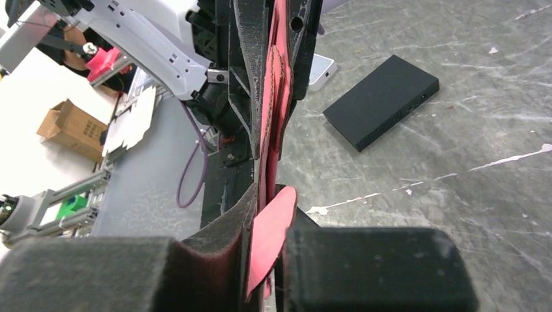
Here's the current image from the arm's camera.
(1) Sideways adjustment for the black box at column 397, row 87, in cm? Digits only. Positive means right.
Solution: 19.0
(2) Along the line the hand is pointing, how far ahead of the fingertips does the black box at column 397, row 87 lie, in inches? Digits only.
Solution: 11.4
